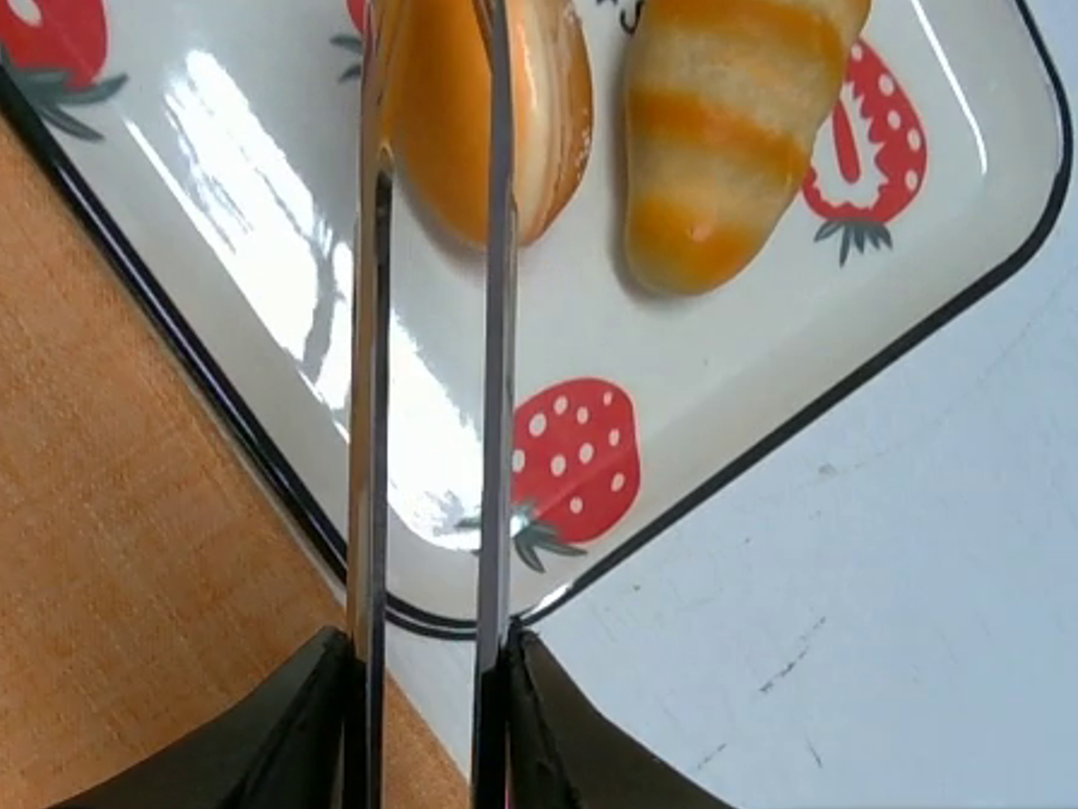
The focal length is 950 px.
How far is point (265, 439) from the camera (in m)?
0.25
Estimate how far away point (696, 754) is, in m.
0.31
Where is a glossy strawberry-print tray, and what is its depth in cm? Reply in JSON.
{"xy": [181, 85], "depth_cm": 24.7}
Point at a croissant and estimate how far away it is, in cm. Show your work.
Pixel: (742, 42)
Edges: (625, 69), (813, 138)
Span in pixels = sqrt((813 - 625)^2 + (138 - 69)^2) = 200 px
Real span ≈ 5.4 cm
Distance = focal length * real span / span in pixels = 950 * 5.4 / 200 = 25.6 cm
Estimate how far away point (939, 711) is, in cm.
33.0
